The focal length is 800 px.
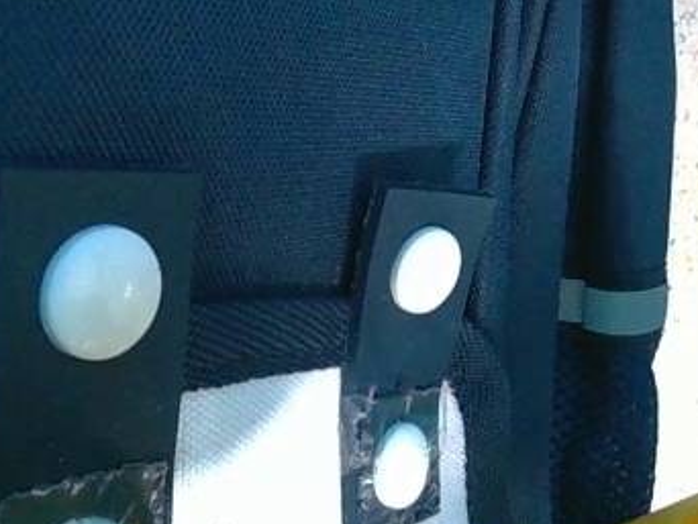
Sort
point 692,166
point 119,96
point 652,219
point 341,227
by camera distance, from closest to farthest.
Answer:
point 119,96 → point 341,227 → point 652,219 → point 692,166

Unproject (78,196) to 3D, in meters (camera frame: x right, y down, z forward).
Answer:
(-0.027, -0.006, 0.077)

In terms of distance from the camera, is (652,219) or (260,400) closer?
(260,400)

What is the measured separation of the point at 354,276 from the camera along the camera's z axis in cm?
11.2

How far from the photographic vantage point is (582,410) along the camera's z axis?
0.612ft

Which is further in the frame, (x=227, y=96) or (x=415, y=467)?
(x=415, y=467)

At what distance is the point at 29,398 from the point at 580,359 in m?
0.14

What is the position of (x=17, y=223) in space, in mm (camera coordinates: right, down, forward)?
(-31, -4, 73)

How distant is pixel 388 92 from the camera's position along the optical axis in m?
0.11

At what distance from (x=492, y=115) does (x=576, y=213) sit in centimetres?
5.6

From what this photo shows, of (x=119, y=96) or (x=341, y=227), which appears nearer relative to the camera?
(x=119, y=96)

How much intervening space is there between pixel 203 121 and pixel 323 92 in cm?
1.9

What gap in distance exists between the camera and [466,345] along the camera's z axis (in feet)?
0.44

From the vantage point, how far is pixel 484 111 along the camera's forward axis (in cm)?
13.2

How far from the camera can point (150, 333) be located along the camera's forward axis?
84 millimetres

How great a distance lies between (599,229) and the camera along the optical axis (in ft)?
0.59

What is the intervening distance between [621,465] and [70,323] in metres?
0.15

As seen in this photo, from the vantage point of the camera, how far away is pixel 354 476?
117 millimetres

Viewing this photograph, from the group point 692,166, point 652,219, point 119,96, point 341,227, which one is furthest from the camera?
point 692,166

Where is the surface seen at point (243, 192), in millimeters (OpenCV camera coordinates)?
(-13, -8, 97)

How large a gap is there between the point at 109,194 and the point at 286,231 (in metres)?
0.03

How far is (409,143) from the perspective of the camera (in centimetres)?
11.7
